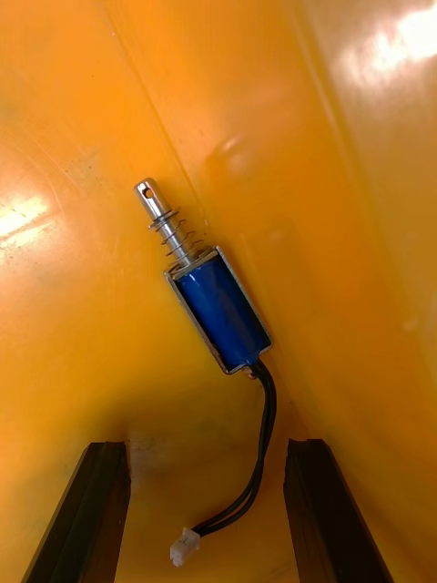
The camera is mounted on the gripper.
Estimate how far from the lens the yellow bin at 74,137 is. In inches, please. Reply in plain English. In camera coordinates, the yellow bin at 74,137 has a depth of 3.5 inches.
From this vantage point, how far off is the spot at pixel 353,543 in inches? Reply in plain English. The distance from the camera to the spot at pixel 353,543 comes out to 2.8 inches.
Please compute the straight-line distance between the spot at pixel 171,158 and the yellow bin at 74,137. In inches, please. Reply in plain English. Measured point to point, the spot at pixel 171,158 and the yellow bin at 74,137 are 1.0 inches apart.
what depth is the spot at pixel 171,158 at
In inches, please. Reply in plain English. The spot at pixel 171,158 appears at a camera distance of 3.7 inches.
What depth would a depth sensor at the camera report for the spot at pixel 98,24 in inches? Reply in plain English. The depth of the spot at pixel 98,24 is 3.4 inches.
i need the depth for the spot at pixel 157,301
In inches, please. Reply in plain English. Along the camera's viewing axis, the spot at pixel 157,301 is 3.9 inches out.
